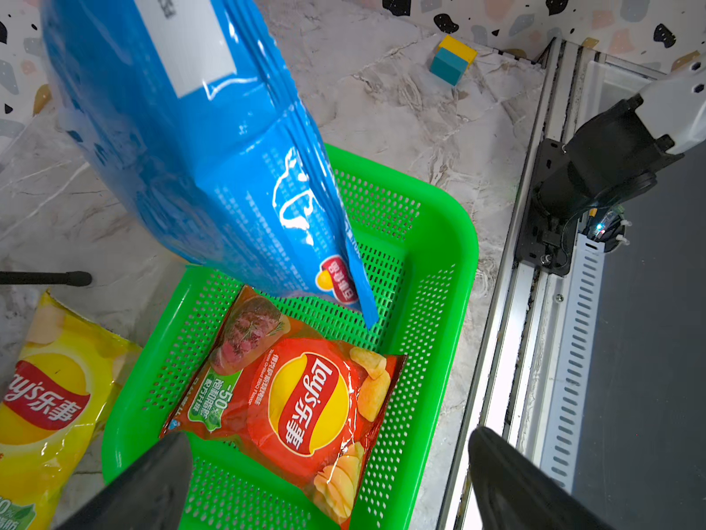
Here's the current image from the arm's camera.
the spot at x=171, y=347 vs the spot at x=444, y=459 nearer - the spot at x=171, y=347
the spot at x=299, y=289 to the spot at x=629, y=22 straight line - 690mm
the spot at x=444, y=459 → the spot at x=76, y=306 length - 476mm
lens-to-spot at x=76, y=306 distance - 339mm
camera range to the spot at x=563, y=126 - 502mm
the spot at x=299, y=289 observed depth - 130mm
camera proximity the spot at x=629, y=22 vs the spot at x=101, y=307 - the spot at x=101, y=307
